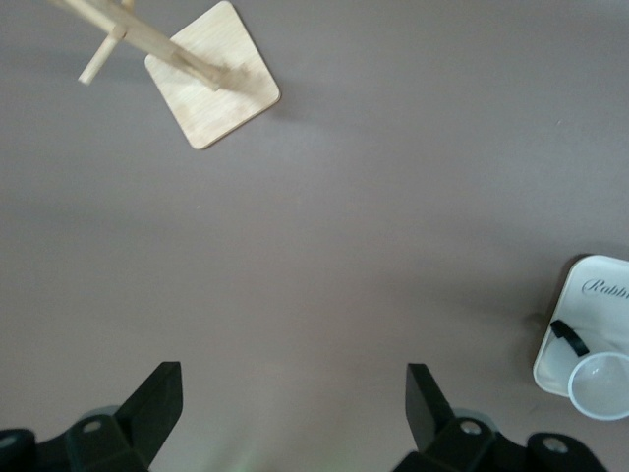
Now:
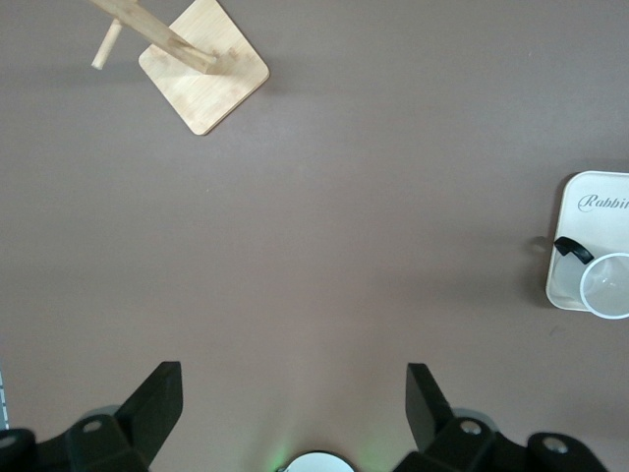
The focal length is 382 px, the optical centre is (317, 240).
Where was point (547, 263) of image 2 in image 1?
[540, 341]
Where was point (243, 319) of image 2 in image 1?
[216, 343]
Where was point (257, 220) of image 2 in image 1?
[244, 246]
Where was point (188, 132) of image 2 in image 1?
[186, 143]
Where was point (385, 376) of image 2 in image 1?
[353, 425]
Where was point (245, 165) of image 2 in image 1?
[240, 188]
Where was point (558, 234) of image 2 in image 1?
[556, 314]
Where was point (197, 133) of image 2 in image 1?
[195, 146]
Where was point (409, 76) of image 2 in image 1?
[427, 123]
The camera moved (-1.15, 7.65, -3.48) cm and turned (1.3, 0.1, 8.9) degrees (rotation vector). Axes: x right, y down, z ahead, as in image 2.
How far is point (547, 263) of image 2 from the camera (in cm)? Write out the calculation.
In image 1: (540, 341)
Lens distortion: small
Without the rotation = (540, 341) rotated by (-1.3, -0.1, -8.9) degrees = (554, 314)
Disparity in y = 314 - 263 = 51 px
Pixels from centre = 314 - 240 = 74 px
Depth = (focal length × move down - pixels from centre × move ahead) / disparity = (382 × 7.65 - 74 × (-3.48)) / 51 = (2922.3 - (-257.52)) / 51 = 3179.82 / 51 = 62.3 cm
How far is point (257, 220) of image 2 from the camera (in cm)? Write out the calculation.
In image 1: (244, 246)
Lens distortion: small
Without the rotation = (244, 246) rotated by (-1.3, -0.1, -8.9) degrees = (246, 266)
Disparity in y = 266 - 220 = 46 px
Pixels from centre = 266 - 240 = 26 px
Depth = (focal length × move down - pixels from centre × move ahead) / disparity = (382 × 7.65 - 26 × (-3.48)) / 46 = (2922.3 - (-90.48)) / 46 = 3012.78 / 46 = 65.5 cm
